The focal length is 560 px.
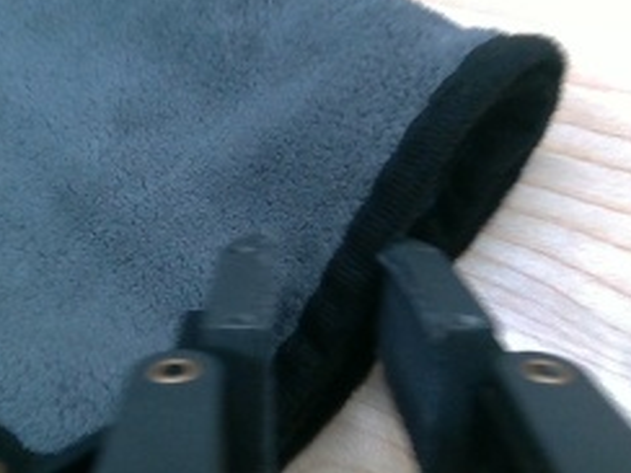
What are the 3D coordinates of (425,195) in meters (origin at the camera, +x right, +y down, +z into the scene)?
(0.018, -0.007, 0.092)

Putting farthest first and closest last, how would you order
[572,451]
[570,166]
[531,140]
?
[570,166] → [531,140] → [572,451]

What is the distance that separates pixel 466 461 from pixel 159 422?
1.64 inches

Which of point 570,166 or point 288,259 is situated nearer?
point 288,259

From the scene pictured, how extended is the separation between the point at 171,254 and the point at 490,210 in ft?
0.231

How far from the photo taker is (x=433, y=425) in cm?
7.4

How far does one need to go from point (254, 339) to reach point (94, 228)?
0.200 feet

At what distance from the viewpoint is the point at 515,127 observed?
0.107 metres

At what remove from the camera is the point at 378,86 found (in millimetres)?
98

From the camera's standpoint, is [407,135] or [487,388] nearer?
[487,388]

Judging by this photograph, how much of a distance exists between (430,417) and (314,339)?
0.024 metres

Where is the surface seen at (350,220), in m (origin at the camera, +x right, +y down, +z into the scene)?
(0.006, -0.003, 0.094)

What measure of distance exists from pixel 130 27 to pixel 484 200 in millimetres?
102

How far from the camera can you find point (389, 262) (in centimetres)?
8.8

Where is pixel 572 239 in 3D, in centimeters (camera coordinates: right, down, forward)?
(5.7, 0.1, 12.8)

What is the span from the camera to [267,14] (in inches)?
5.00

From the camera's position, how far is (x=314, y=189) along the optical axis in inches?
3.86

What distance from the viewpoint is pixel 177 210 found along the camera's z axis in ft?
0.366

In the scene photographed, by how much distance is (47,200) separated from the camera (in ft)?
0.414

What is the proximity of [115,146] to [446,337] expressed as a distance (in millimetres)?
92

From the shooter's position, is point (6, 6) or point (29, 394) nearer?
point (29, 394)

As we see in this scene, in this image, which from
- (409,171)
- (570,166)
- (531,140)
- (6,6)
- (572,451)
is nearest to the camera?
(572,451)

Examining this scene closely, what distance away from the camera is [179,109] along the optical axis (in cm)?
12.8
